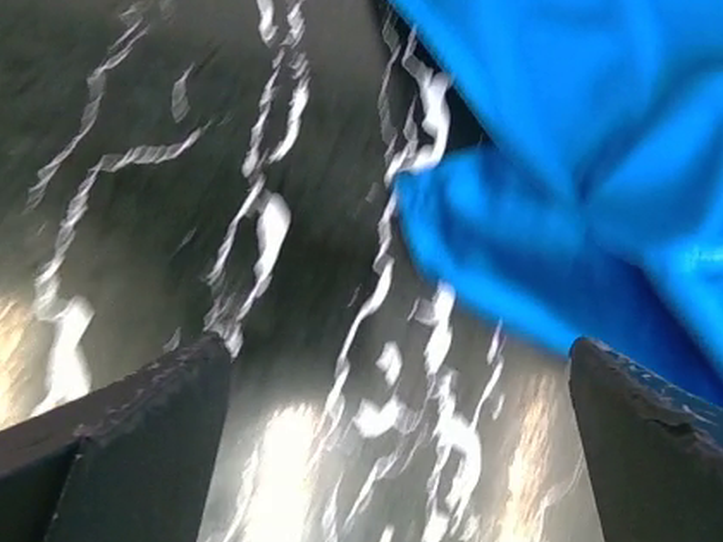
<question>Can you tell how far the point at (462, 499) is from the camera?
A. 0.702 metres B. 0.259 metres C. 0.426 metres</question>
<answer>B</answer>
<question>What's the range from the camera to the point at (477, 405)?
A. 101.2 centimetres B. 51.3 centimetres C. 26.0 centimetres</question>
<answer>C</answer>
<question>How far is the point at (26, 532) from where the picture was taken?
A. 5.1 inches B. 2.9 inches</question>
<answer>B</answer>
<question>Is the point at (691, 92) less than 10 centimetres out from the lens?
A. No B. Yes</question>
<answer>A</answer>
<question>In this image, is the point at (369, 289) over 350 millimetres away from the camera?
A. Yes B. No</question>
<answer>B</answer>
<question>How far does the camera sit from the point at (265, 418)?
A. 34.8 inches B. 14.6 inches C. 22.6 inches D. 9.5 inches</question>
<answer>D</answer>
